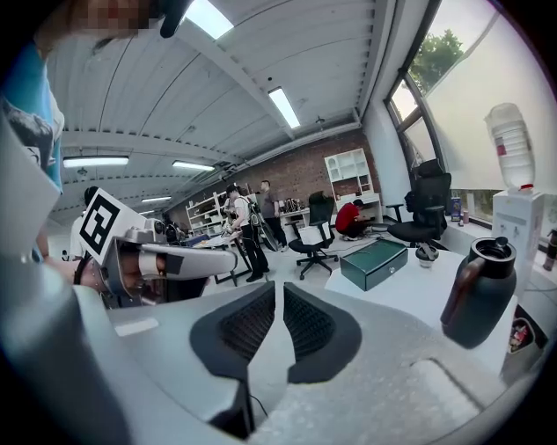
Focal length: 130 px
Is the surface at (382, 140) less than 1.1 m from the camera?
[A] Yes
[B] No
B
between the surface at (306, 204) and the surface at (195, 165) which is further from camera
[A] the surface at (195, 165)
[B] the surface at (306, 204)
B
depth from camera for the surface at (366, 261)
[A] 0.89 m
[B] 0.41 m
B
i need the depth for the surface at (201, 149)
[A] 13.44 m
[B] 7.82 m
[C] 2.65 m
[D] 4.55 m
C
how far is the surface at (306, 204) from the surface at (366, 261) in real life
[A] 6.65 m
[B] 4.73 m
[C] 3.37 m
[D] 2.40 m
C
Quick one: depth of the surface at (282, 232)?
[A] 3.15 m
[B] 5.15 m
A
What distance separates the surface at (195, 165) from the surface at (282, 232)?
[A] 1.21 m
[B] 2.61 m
B
